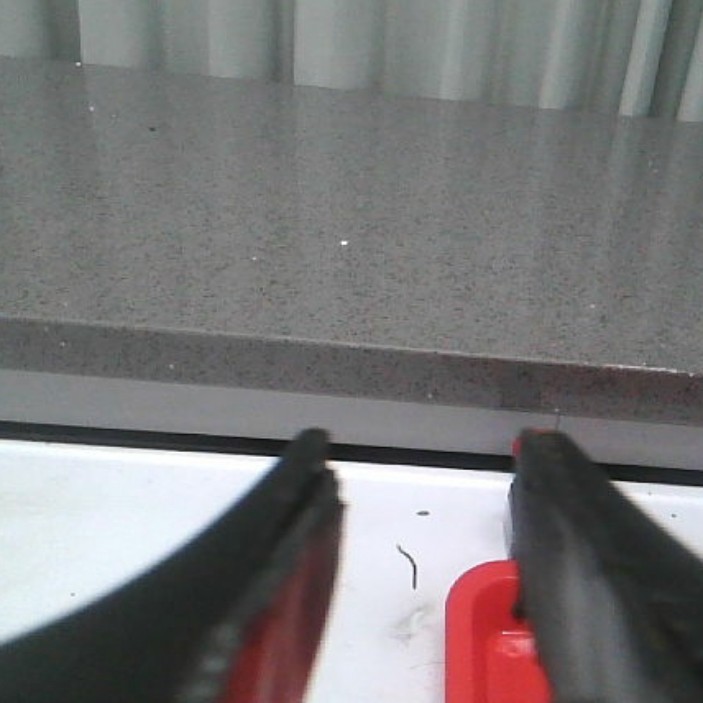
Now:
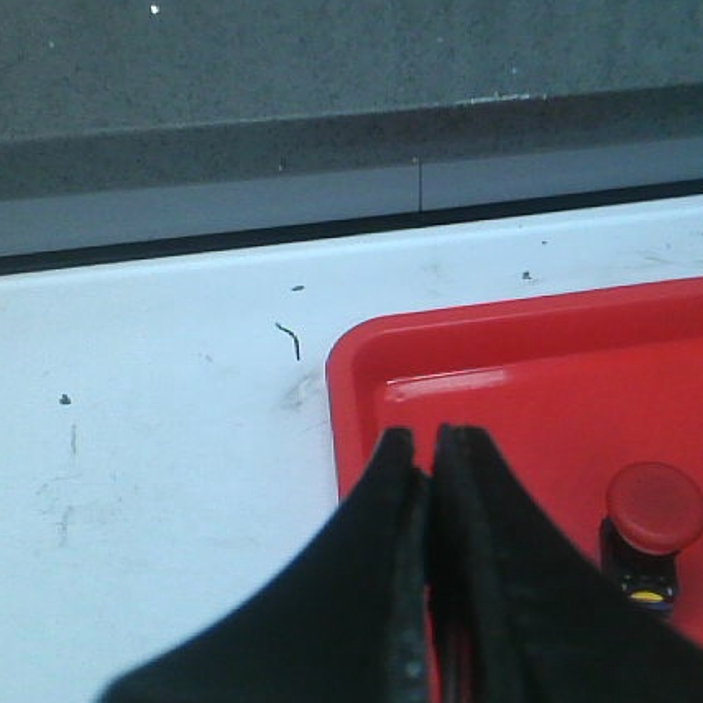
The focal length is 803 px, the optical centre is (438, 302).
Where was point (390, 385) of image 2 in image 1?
[504, 636]
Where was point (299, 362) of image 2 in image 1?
[415, 591]
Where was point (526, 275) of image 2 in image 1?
hidden
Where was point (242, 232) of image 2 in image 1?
[379, 449]
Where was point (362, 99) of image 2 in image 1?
[517, 347]
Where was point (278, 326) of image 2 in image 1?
[399, 548]
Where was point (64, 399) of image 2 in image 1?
hidden
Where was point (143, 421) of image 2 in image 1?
hidden
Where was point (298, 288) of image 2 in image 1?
[423, 513]
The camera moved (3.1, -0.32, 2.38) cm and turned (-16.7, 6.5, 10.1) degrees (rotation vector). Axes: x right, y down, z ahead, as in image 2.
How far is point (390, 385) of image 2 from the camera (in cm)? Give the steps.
Same point in image 1: (504, 636)
Lens distortion: small
With the camera's turn undone = (504, 636) rotated by (16.7, -6.5, -10.1) degrees = (445, 377)
Parallax in x = 445 - 390 = 55 px
Pixels from centre = 445 - 438 = 7 px
Depth = (focal length * move right - pixels from centre * move ahead) / parallax = (803 * 3.1 - 7 * 2.38) / 55 = (2489.3 - 16.66) / 55 = 2472.64 / 55 = 45.0 cm
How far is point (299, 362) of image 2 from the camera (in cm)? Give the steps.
Same point in image 1: (415, 591)
Lens distortion: small
With the camera's turn undone = (415, 591) rotated by (16.7, -6.5, -10.1) degrees = (356, 355)
Parallax in x = 356 - 299 = 57 px
Pixels from centre = 356 - 438 = -82 px
Depth = (focal length * move right - pixels from centre * move ahead) / parallax = (803 * 3.1 - (-82) * 2.38) / 57 = (2489.3 - (-195.16)) / 57 = 2684.46 / 57 = 47.1 cm
